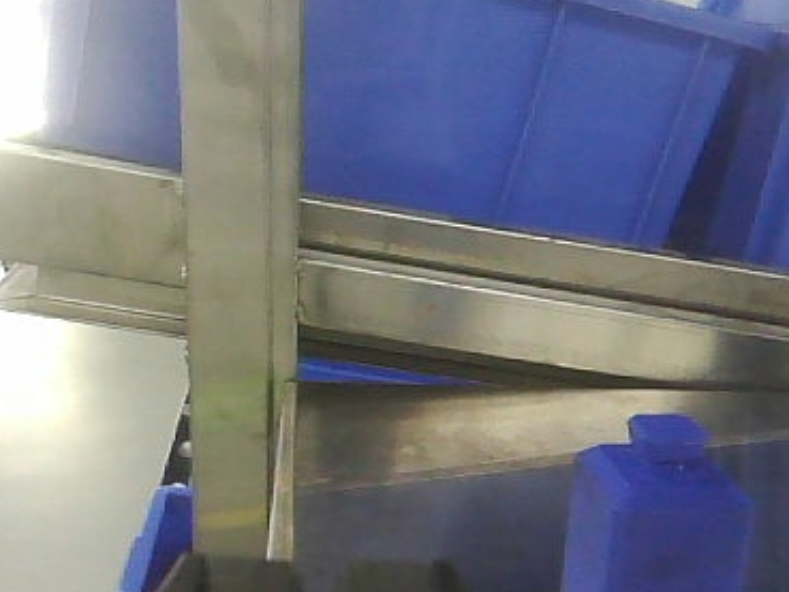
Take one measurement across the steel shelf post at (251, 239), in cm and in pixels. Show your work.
True size ≈ 6.3 cm
Edges: (187, 239), (298, 239)
Size in the image = 298 - 187 = 111 px
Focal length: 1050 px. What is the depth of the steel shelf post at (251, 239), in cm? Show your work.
Depth = focal length · true size / size in the image = 1050 · 6.3 / 111 = 59.6 cm
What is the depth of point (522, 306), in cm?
62.1
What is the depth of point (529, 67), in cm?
68.9
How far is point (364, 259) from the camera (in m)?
0.626
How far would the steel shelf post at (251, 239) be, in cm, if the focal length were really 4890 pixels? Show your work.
Depth = focal length · true size / size in the image = 4890 · 6.3 / 111 = 277.5 cm
